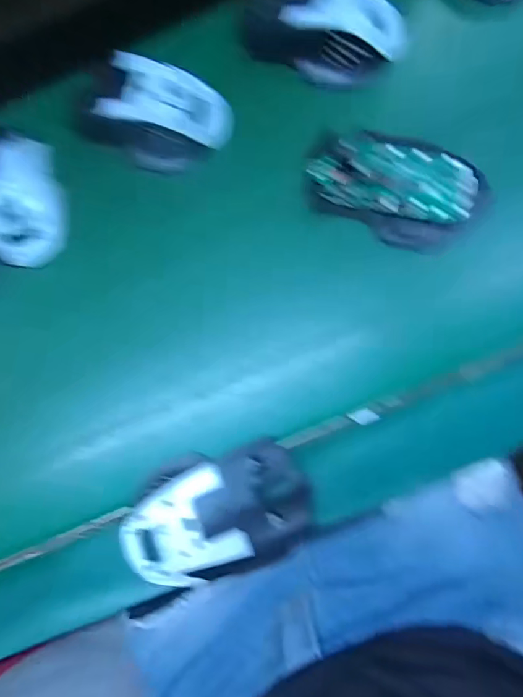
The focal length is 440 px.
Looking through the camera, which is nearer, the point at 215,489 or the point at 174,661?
the point at 215,489

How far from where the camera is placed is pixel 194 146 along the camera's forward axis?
0.322 meters

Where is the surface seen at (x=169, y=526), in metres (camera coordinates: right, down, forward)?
(-0.053, 0.102, 0.251)

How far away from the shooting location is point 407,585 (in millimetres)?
348

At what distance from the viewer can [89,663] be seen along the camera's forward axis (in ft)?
1.814

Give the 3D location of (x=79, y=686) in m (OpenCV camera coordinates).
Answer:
(-0.223, 0.414, 0.534)

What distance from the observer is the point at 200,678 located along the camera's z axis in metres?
0.381

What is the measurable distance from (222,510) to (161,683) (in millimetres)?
274

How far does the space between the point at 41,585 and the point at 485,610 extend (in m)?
0.326

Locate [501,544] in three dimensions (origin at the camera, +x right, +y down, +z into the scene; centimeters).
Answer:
(19.7, 16.1, 35.9)

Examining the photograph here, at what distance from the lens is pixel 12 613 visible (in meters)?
0.281

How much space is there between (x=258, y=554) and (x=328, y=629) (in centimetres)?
15.2

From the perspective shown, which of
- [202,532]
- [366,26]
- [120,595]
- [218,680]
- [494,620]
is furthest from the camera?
[218,680]

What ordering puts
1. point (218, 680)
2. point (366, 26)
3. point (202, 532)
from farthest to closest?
point (218, 680) > point (366, 26) > point (202, 532)

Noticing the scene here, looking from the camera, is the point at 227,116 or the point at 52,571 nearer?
the point at 52,571

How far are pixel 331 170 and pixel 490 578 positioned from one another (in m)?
0.337

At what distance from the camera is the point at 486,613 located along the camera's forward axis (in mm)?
340

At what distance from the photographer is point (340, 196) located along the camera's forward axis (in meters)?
0.288

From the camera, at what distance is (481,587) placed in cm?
34.8

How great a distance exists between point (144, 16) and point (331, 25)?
24.2cm

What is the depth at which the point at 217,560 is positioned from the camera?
9.49 inches

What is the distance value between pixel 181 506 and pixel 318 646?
18.2 cm
